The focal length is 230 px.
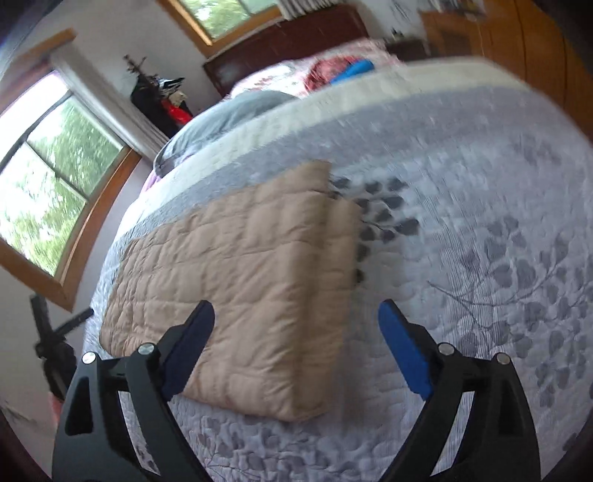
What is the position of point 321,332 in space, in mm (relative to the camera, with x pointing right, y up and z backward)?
(20, -74, -179)

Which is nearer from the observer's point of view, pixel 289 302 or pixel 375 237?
pixel 289 302

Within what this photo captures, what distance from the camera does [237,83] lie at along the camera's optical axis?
6.657 feet

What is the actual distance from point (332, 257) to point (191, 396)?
0.223 m

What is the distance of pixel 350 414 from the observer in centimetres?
14.5

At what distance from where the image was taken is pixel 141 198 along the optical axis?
0.730 metres

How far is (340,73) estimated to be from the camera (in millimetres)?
1071

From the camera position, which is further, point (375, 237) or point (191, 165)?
point (191, 165)

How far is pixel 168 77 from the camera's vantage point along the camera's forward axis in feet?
5.920

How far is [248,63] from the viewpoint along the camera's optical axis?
6.118ft

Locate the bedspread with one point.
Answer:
(500, 259)

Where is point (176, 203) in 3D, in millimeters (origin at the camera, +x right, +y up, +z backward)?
(-293, 98, -491)

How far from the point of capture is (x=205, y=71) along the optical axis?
1.911 m

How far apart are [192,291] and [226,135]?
1.612 feet

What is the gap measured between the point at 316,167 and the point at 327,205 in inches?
2.21

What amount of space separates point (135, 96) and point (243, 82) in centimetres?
113.0

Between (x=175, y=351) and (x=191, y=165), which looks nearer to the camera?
(x=175, y=351)

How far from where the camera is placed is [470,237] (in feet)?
0.547
